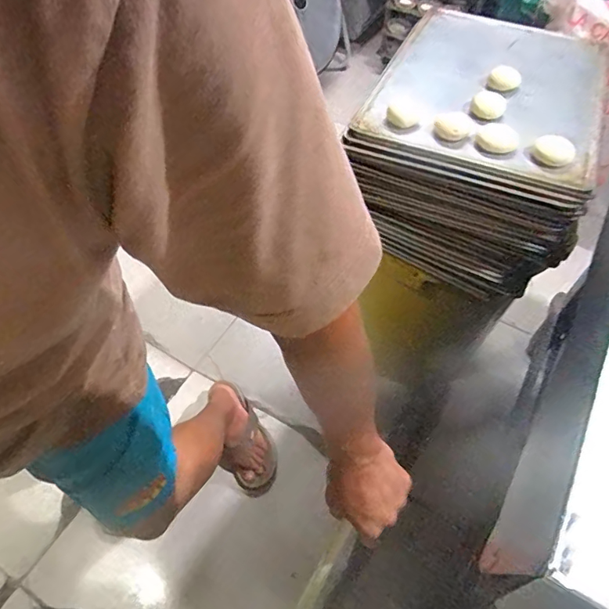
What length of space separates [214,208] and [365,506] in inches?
15.85

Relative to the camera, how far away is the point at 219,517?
108.3cm

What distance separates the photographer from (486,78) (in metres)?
0.70

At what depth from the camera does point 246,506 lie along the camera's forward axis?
1090 mm

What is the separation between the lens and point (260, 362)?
1244 millimetres

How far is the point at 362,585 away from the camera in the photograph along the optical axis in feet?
3.22

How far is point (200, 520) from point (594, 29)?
149.6cm

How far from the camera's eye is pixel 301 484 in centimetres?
110.4

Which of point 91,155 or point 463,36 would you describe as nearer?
point 91,155

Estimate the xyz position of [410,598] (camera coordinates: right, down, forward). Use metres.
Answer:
(0.214, 0.592, 0.956)

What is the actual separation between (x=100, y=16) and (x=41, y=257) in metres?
0.10

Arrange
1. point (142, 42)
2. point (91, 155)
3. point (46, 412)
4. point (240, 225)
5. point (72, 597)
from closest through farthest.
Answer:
1. point (142, 42)
2. point (91, 155)
3. point (240, 225)
4. point (46, 412)
5. point (72, 597)

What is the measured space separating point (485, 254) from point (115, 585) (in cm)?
99.3

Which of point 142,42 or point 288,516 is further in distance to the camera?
point 288,516

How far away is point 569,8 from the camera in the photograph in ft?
3.88

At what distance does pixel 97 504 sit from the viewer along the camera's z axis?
0.58 metres

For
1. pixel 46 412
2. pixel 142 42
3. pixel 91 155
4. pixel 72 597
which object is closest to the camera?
pixel 142 42

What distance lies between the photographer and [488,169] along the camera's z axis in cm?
62.9

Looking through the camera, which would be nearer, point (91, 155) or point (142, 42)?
point (142, 42)

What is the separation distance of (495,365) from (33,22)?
4.186 ft

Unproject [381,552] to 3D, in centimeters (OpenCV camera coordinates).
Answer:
(16.7, 53.6, 102.5)

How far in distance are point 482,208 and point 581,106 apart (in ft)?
1.04

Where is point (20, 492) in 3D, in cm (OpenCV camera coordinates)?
(-66.3, 44.0, 109.7)
